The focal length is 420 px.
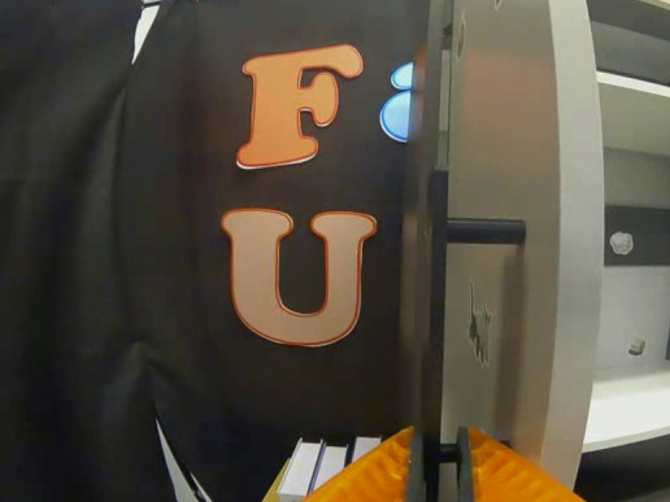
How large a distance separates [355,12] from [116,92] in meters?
0.61

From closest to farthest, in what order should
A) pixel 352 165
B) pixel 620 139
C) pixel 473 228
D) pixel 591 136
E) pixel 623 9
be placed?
pixel 591 136, pixel 473 228, pixel 623 9, pixel 620 139, pixel 352 165

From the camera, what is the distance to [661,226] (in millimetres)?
567

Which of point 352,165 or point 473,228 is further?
point 352,165

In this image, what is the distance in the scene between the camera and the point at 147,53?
33.83 inches

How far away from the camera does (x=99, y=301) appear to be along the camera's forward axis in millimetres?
817

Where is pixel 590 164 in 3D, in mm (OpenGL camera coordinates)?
(66, 26, -91)

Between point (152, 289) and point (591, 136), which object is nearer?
point (591, 136)

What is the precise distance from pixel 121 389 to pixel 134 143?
0.63 meters

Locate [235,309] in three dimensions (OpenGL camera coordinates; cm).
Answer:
(-21.4, -13.8, -85.5)

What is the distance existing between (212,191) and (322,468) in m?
0.64

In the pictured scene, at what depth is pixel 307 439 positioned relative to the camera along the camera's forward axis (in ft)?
2.80

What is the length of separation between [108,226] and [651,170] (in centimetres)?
111.6

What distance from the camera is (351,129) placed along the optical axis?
808 mm

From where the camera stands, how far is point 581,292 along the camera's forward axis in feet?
0.30

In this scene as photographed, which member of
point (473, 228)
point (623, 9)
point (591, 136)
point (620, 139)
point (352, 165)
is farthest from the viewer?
point (352, 165)

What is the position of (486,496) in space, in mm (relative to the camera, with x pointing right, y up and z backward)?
(33, -71, -82)

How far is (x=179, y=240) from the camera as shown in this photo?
0.86 meters

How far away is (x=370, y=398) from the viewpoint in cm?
82.7

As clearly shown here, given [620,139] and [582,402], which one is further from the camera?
[620,139]

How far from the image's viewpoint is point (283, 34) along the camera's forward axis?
0.83 m

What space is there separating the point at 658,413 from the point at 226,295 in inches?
31.50

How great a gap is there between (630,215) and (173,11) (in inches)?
46.69
